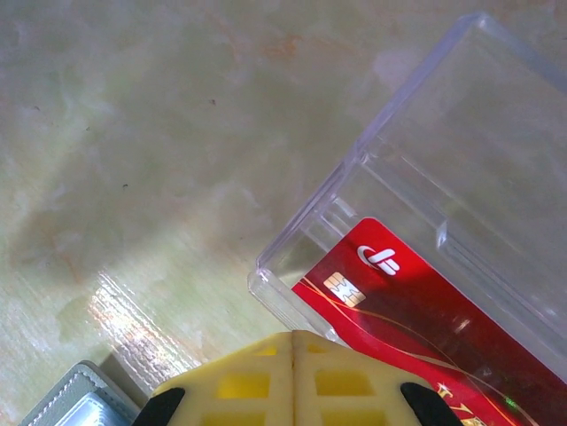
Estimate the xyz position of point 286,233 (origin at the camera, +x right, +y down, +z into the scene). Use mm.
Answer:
(0, 7, 128)

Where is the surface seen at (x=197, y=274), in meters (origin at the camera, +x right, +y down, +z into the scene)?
(-0.034, 0.023, 0.132)

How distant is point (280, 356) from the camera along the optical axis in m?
0.076

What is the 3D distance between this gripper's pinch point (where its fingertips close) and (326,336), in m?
0.028

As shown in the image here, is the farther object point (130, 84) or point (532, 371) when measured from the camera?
point (130, 84)

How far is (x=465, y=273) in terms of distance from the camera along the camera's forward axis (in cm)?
12.1

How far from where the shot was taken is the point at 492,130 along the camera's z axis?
12.1 centimetres

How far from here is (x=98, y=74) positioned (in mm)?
139

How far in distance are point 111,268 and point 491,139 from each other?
15.0 centimetres

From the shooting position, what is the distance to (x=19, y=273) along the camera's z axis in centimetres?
14.0

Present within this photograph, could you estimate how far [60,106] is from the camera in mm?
140

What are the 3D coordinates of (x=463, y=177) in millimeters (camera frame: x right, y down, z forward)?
(63, -13, 122)

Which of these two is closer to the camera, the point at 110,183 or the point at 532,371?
the point at 532,371

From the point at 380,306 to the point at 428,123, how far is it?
67 millimetres

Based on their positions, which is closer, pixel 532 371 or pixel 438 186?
pixel 532 371

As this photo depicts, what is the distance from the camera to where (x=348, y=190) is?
12.6cm

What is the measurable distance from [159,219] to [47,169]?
5.3cm

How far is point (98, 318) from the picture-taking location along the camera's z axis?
136 millimetres

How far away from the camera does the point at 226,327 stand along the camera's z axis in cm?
13.0

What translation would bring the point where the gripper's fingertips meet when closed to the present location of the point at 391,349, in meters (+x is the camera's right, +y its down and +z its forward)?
(0.031, 0.006, 0.015)

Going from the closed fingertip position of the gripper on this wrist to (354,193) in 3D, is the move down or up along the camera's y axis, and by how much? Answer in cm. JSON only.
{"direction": "up", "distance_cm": 4.4}

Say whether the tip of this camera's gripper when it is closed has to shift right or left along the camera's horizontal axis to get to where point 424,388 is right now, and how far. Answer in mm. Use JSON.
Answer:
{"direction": "right", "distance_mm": 23}

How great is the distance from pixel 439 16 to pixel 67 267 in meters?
0.172

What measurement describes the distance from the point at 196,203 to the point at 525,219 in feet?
0.390

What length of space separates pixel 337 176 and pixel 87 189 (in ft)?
0.326
